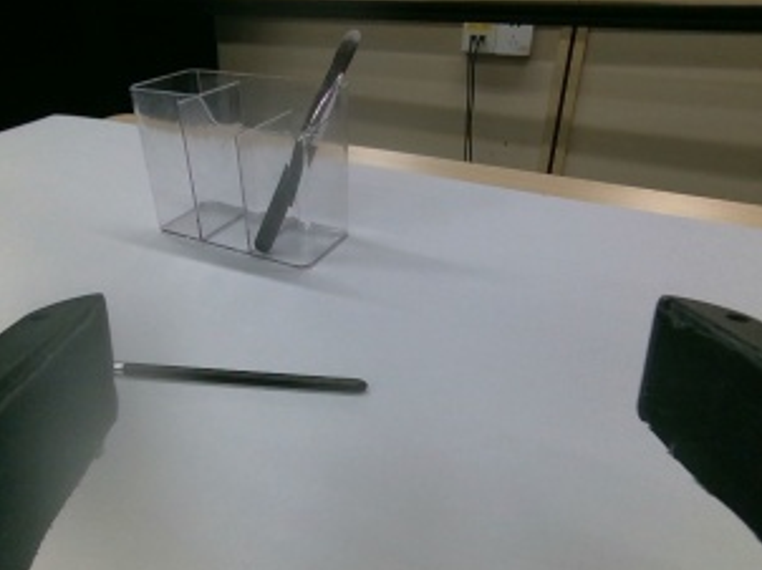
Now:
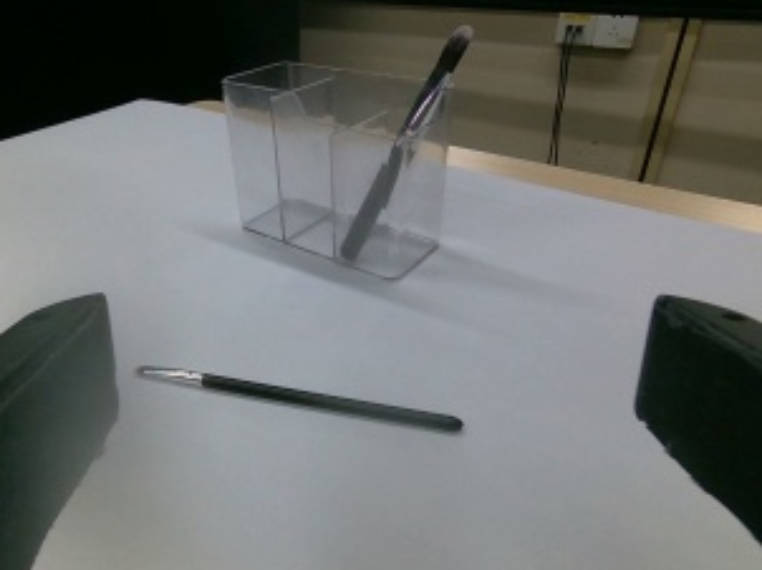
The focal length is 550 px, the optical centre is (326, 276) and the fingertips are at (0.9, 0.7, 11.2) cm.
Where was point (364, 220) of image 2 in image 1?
[274, 215]
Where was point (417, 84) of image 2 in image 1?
[315, 86]
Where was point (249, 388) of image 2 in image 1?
[176, 372]
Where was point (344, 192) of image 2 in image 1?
[254, 191]
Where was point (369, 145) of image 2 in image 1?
[274, 144]
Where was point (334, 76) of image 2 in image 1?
[238, 82]
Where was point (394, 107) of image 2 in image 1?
[297, 108]
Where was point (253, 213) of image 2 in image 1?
[170, 215]
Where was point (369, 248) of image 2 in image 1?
[281, 240]
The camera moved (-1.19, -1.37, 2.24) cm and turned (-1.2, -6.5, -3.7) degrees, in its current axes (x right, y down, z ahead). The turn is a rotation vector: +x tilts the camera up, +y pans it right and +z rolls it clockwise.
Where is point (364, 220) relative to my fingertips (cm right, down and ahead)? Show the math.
Match in image 1: (274, 215)
Lens distortion: small
Without the rotation = (274, 215) rotated by (1.2, 6.5, 3.7) degrees = (341, 202)
Disparity in x = 341 - 364 = -23 px
Pixels from centre = 341 - 326 = 15 px
Depth = (focal length * move right - pixels from centre * move ahead) / disparity = (550 * (-1.19) - 15 * 2.24) / (-23) = (-654.5 - 33.6) / (-23) = -688.1 / (-23) = 29.9 cm
Right of the camera = (x - centre x) * depth / focal length = (364 - 326) * 29.9 / 550 = 2.1 cm
Down from the camera = (y - centre y) * depth / focal length = (220 - 276) * 29.9 / 550 = -3.0 cm
Offset = (right, down, depth) - fingertips = (2.1, -3.0, 29.9) - (0.9, 0.7, 11.2) = (1.2, -3.7, 18.7) cm
Is that point where the fingertips would close? no
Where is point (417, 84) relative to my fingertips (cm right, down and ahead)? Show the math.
Match in image 1: (315, 86)
Lens distortion: small
Without the rotation = (315, 86) rotated by (1.2, 6.5, 3.7) degrees = (391, 74)
Disparity in x = 391 - 417 = -26 px
Pixels from centre = 391 - 326 = 65 px
Depth = (focal length * move right - pixels from centre * move ahead) / disparity = (550 * (-1.19) - 65 * 2.24) / (-26) = (-654.5 - 145.6) / (-26) = -800.1 / (-26) = 30.8 cm
Right of the camera = (x - centre x) * depth / focal length = (417 - 326) * 30.8 / 550 = 5.1 cm
Down from the camera = (y - centre y) * depth / focal length = (84 - 276) * 30.8 / 550 = -10.8 cm
Offset = (right, down, depth) - fingertips = (5.1, -10.8, 30.8) - (0.9, 0.7, 11.2) = (4.2, -11.5, 19.6) cm
Is that point where the fingertips would close? no
